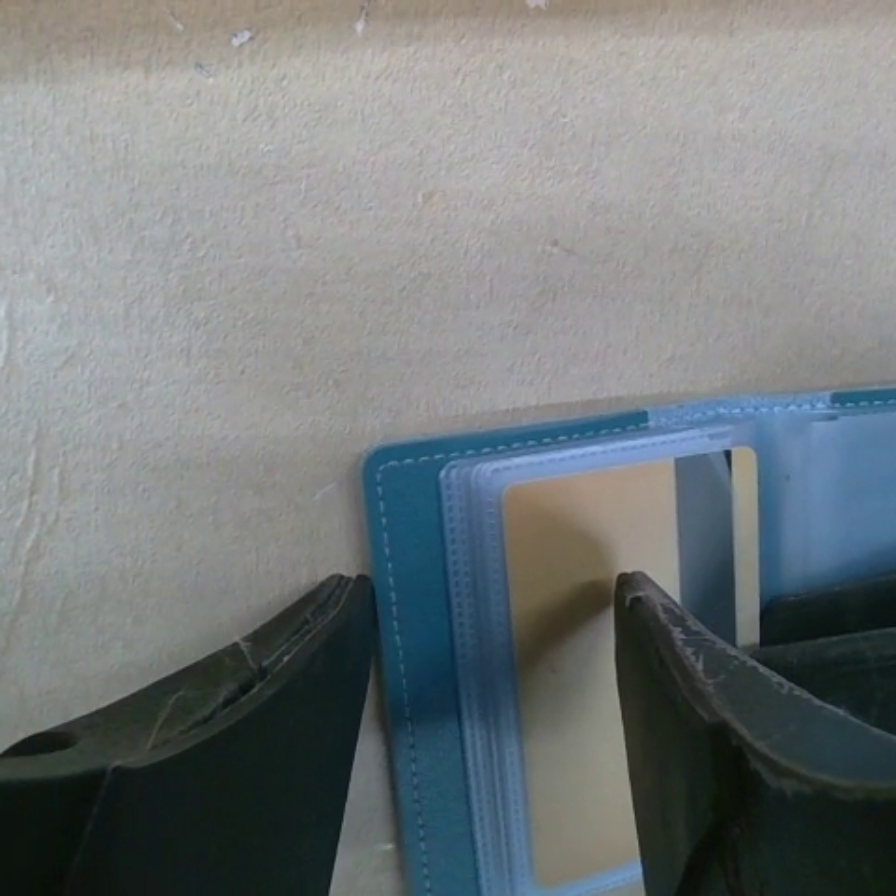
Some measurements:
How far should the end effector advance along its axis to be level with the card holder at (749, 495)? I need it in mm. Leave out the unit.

25

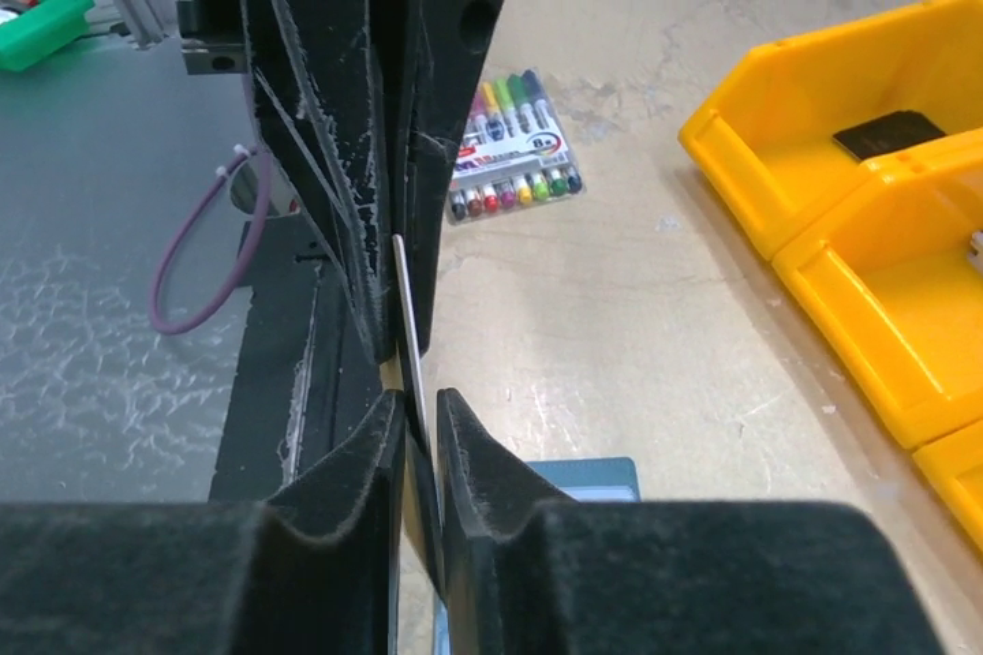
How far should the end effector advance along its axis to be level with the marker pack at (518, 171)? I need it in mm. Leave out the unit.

281

